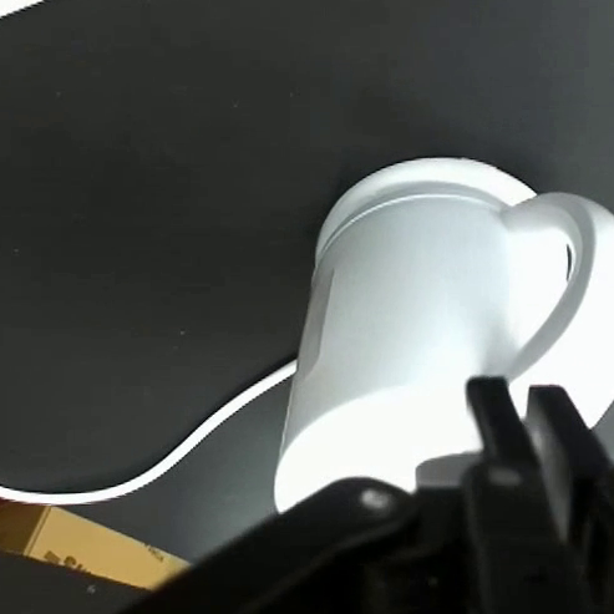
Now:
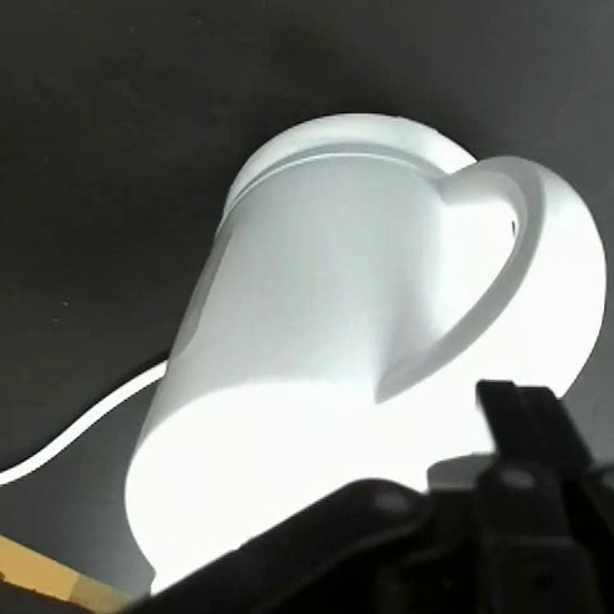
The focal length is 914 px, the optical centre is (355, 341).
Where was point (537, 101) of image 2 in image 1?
[581, 136]
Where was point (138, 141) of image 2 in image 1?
[244, 193]
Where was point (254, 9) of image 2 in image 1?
[339, 80]
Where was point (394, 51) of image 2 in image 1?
[457, 105]
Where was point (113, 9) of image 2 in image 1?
[222, 89]
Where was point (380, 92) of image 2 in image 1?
[448, 139]
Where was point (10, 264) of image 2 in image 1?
[136, 302]
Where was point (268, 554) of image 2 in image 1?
on the gripper
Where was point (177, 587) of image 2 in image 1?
on the gripper
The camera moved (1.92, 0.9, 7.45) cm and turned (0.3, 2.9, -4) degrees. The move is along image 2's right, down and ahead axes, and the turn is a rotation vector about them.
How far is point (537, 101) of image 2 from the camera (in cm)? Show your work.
In image 1: (581, 136)
Lens distortion: small
Corrected for the turn = (581, 136) rotated by (-0.3, -2.9, 4) degrees = (546, 158)
Parallax in y = 158 - 101 = 57 px
Pixels from centre = 158 - 341 = -183 px
Depth = (focal length * move down - pixels from centre * move ahead) / parallax = (914 * 0.9 - (-183) * 7.45) / 57 = (822.6 - (-1363.35)) / 57 = 2185.95 / 57 = 38.3 cm
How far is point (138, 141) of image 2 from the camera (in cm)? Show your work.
In image 1: (244, 193)
Lens distortion: small
Corrected for the turn = (244, 193) rotated by (-0.3, -2.9, 4) degrees = (207, 188)
Parallax in x = 207 - 138 = 69 px
Pixels from centre = 207 - 355 = -148 px
Depth = (focal length * move right - pixels from centre * move ahead) / parallax = (914 * 1.92 - (-148) * 7.45) / 69 = (1754.88 - (-1102.6)) / 69 = 2857.48 / 69 = 41.4 cm
